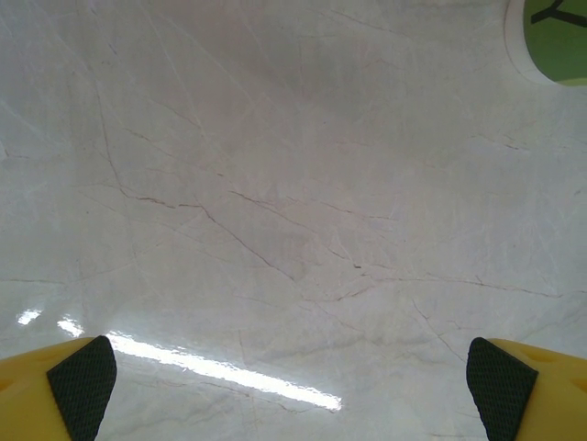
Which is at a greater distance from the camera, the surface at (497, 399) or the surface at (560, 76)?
the surface at (560, 76)

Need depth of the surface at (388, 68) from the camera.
7.0 inches

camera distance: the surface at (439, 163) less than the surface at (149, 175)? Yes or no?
no

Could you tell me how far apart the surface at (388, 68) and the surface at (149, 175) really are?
5.0 inches

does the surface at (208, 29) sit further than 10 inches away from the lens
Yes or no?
no

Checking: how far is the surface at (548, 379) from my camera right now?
2.7 inches

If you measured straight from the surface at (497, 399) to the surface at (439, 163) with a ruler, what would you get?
5.4 inches

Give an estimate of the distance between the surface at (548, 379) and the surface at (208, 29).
6.7 inches

